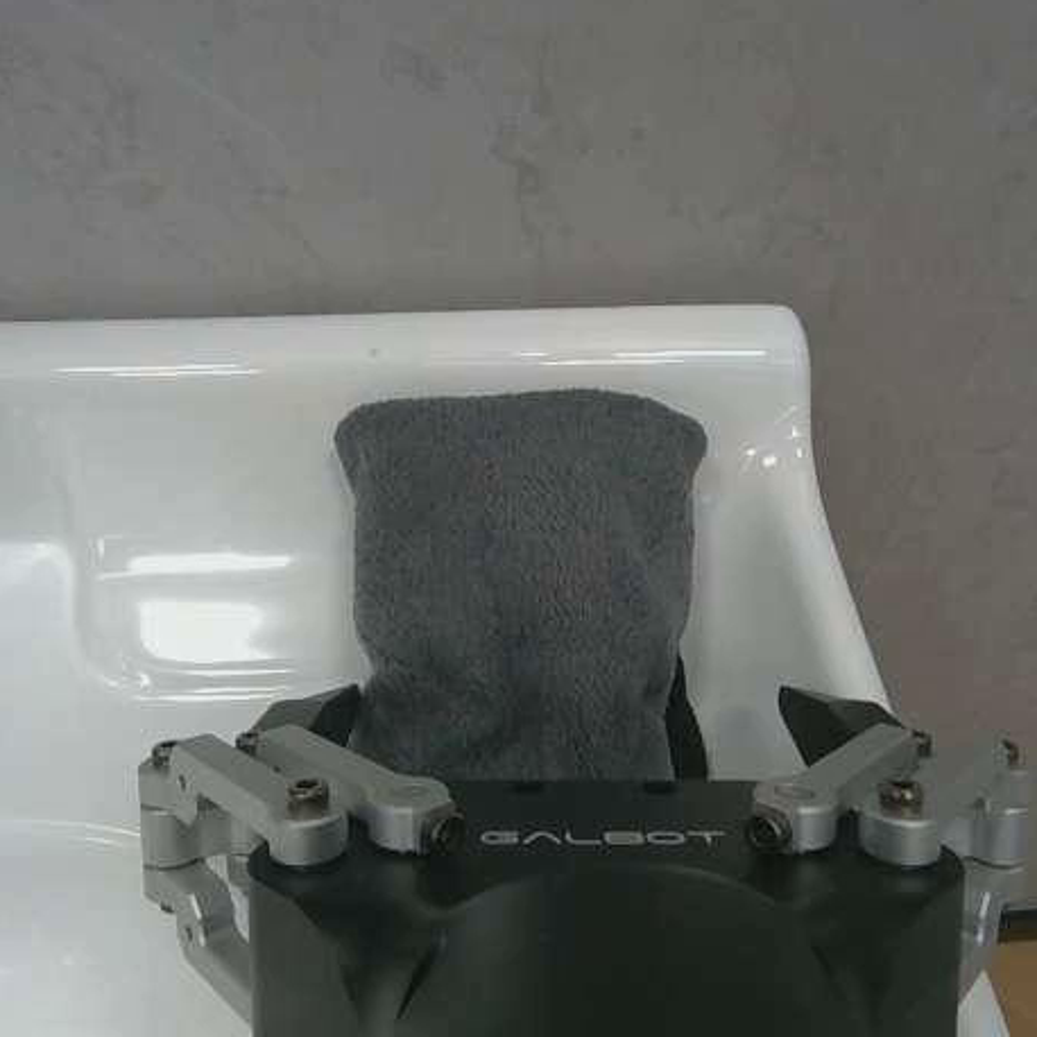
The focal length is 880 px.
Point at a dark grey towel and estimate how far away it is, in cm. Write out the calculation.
Location: (526, 533)
Opposite edges: (356, 584), (689, 584)
Span in the image = 689 − 356 = 333 px
Physical span ≈ 8.1 cm
Depth = focal length × physical span / span in the image = 880 × 8.1 / 333 = 21.4 cm
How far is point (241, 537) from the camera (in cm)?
25.7
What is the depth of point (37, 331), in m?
0.247
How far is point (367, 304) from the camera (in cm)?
26.2
